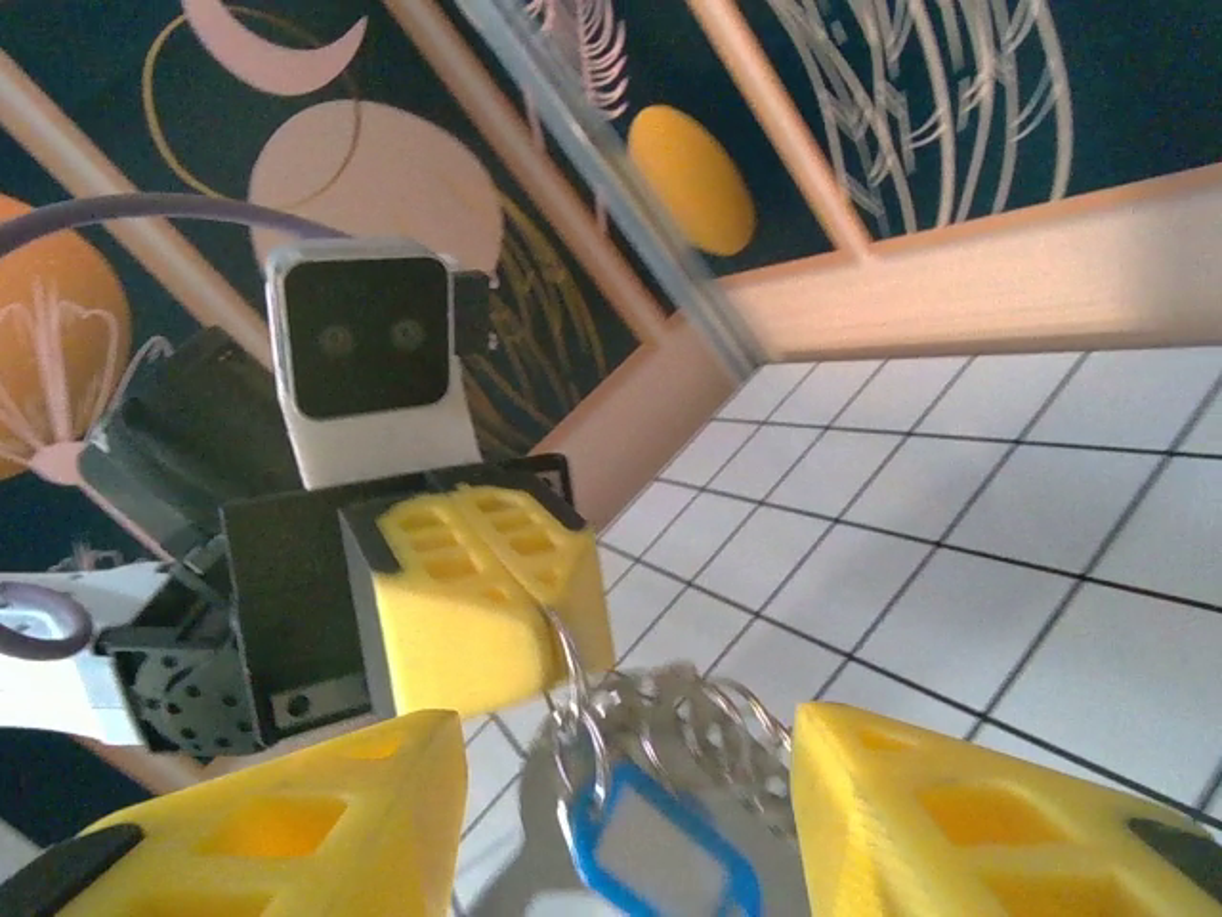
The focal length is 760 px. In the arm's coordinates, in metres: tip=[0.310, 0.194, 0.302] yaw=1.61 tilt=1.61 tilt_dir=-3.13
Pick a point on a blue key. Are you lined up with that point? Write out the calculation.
Blue key: pixel (659, 866)
Going straight down, the gripper lands: below the picture
Offset right in the picture ≈ -0.021 m
Offset up in the picture ≈ 0.018 m
Picture right, in the arm's axes = (cos(yaw), sin(yaw)) = (cos(1.61), sin(1.61)) = (-0.039, 0.999)
Picture up, in the arm's axes = (-sin(yaw), cos(yaw)) = (-0.999, -0.039)
Move = offset right × picture right + offset up × picture up = -0.021 × (-0.039, 0.999) + 0.018 × (-0.999, -0.039) = (-0.017, -0.022) m
New position = tip + move = (0.310, 0.194) + (-0.017, -0.022) = (0.293, 0.172) m
Distance to move = √((-0.017)² + (-0.022)²) = 0.028 m
Lined up (within 0.02 m)? 0.028 ≥ 0.02, so no
